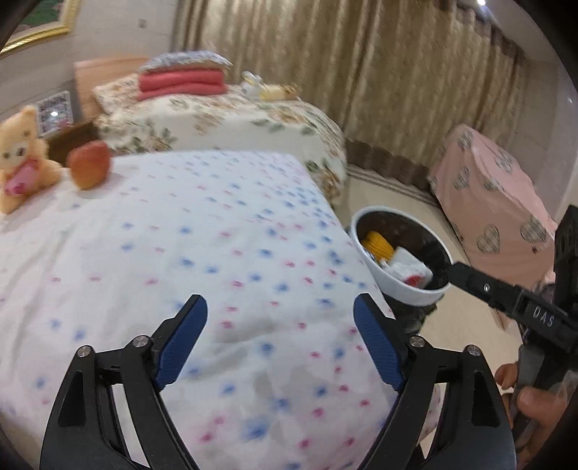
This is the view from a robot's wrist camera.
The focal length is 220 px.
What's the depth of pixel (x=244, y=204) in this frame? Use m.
It's 0.297 metres away.
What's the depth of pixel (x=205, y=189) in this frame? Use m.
It's 0.317 metres away.
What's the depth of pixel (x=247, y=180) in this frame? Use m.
It's 0.350 metres away.
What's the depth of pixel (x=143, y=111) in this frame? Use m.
It's 0.901 metres away.
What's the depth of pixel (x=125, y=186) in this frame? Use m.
It's 0.299 metres away.
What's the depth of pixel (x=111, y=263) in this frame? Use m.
It's 0.186 metres away.
